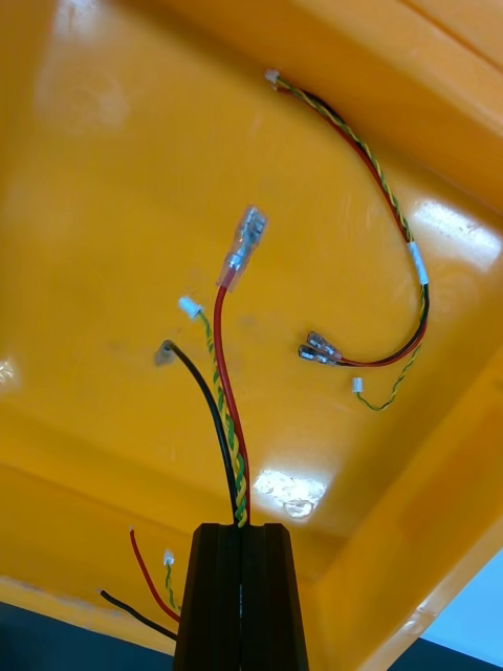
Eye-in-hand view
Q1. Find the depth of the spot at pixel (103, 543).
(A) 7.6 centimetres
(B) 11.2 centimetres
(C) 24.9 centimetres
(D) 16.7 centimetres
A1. (C)

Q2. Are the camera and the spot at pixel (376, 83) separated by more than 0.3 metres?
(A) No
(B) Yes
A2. (A)

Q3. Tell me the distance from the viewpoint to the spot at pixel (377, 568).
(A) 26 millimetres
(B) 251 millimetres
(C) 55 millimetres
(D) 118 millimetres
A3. (B)

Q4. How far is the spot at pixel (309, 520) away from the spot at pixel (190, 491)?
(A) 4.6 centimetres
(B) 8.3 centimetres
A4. (B)

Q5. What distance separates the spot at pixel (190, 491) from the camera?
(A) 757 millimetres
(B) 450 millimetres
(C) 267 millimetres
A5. (C)

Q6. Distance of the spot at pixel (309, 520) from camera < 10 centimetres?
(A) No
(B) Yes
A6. (A)

